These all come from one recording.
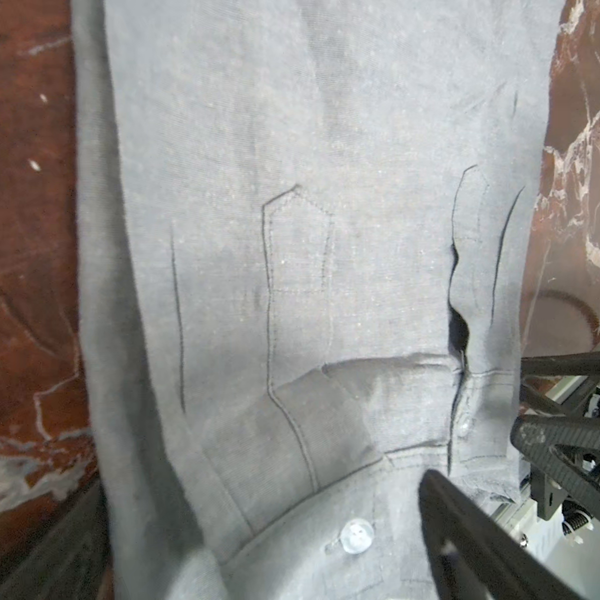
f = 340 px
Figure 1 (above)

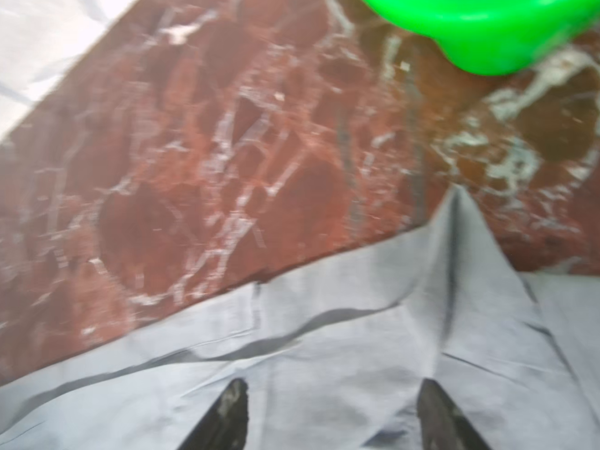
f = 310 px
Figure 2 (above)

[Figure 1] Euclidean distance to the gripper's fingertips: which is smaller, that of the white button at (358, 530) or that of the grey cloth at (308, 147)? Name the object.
The white button
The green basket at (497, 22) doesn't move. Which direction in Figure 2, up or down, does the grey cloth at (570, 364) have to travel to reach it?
Up
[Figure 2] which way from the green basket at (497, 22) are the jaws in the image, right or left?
Left
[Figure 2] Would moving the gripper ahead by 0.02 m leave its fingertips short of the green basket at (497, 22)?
Yes
